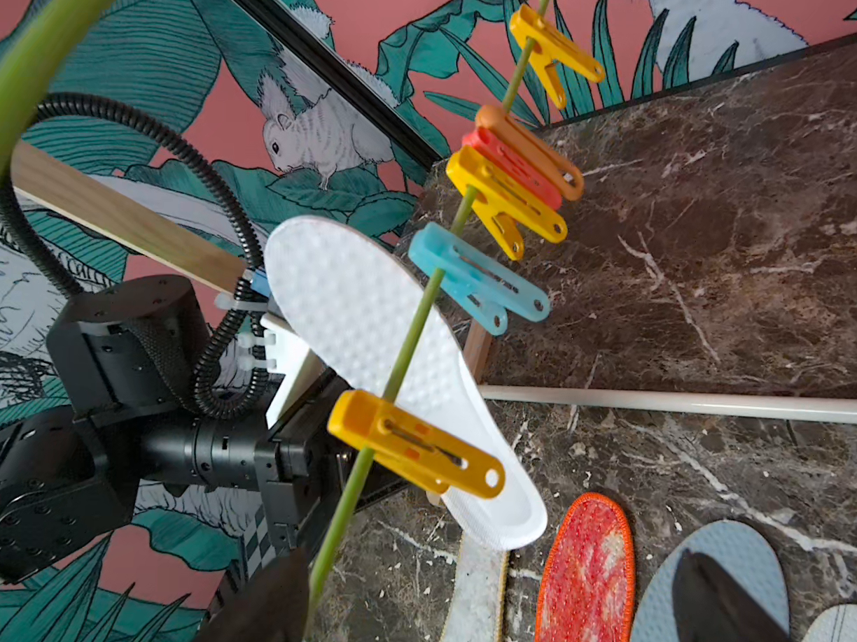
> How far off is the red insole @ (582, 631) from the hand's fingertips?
That's about 29.8cm.
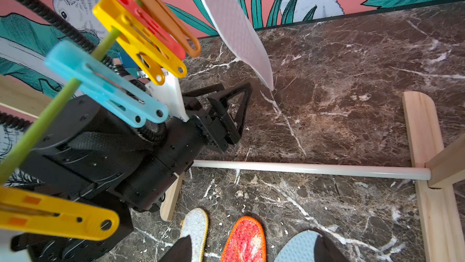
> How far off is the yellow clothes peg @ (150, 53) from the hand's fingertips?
That's about 13.0cm.
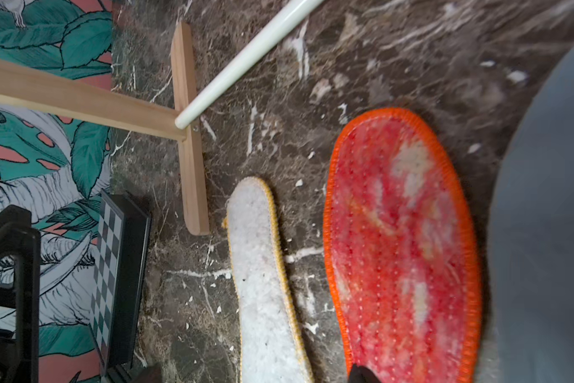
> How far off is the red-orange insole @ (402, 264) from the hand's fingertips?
That's about 9.4cm.
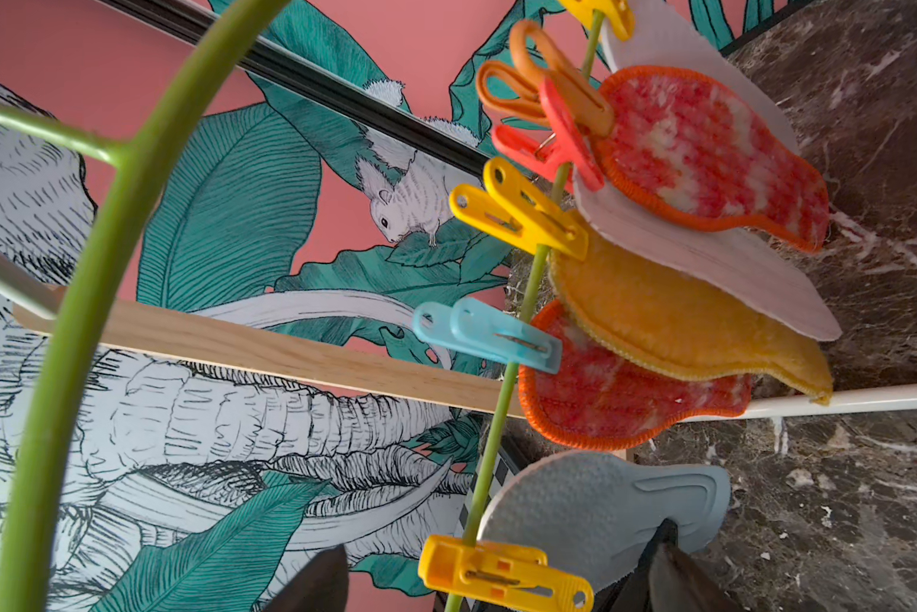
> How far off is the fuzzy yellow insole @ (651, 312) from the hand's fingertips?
That's about 11.8cm.
